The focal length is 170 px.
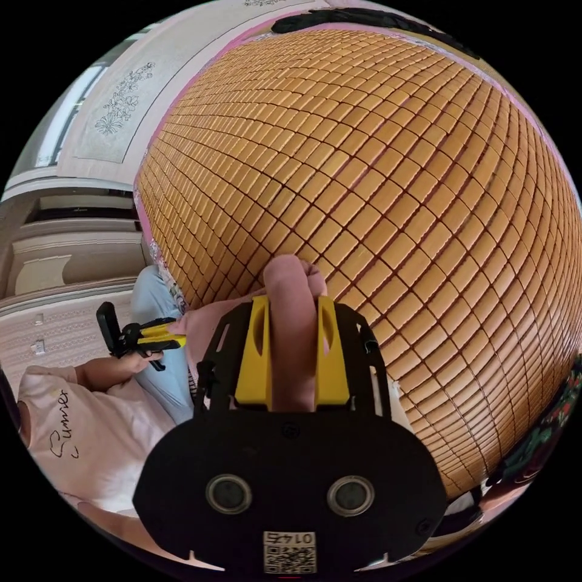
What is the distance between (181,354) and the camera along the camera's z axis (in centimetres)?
44.1

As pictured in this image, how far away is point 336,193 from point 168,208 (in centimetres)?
39.7

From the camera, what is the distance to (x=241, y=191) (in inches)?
8.61

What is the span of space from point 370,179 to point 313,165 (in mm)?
70

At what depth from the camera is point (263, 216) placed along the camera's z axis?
20.5 cm

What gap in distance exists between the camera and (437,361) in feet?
0.452

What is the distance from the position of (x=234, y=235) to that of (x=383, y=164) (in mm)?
212

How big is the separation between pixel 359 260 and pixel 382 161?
0.120 m

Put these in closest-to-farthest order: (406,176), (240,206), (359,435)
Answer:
(359,435) → (406,176) → (240,206)

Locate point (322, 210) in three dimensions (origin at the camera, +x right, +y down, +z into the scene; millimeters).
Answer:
(34, -98, 177)

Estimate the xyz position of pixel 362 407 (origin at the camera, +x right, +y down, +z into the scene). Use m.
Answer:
(0.027, 0.042, 0.054)

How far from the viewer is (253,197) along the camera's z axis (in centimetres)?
20.9

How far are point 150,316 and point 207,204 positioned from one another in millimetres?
359

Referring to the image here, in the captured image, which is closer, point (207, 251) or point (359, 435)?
point (359, 435)

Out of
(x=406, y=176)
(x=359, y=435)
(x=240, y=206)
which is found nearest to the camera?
(x=359, y=435)

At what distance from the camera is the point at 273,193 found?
19.5 centimetres

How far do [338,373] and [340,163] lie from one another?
0.209 m

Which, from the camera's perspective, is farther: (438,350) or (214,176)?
(214,176)

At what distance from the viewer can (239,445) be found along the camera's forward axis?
39mm

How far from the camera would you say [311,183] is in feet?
0.572

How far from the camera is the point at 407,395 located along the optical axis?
0.154m

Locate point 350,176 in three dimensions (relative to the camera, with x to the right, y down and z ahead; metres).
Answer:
(0.064, -0.134, 0.156)
